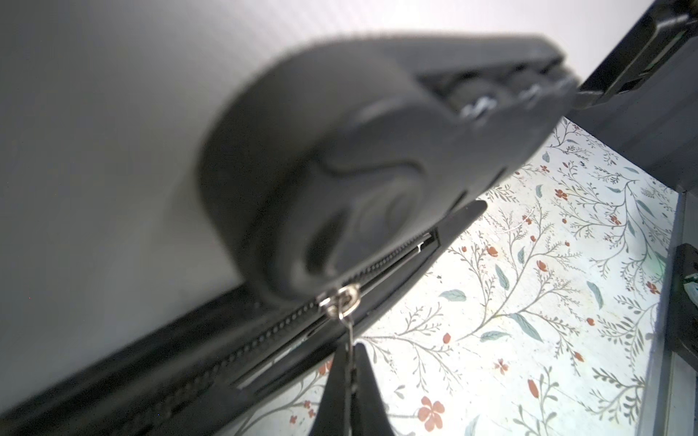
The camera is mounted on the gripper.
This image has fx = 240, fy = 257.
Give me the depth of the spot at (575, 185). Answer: 35.6 cm
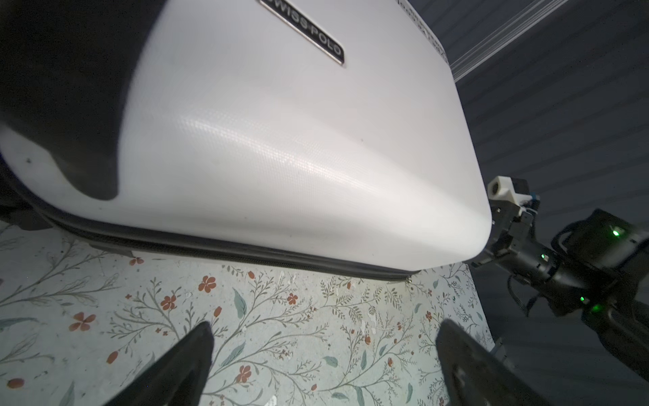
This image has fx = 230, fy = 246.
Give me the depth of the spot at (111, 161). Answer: 8.1 cm
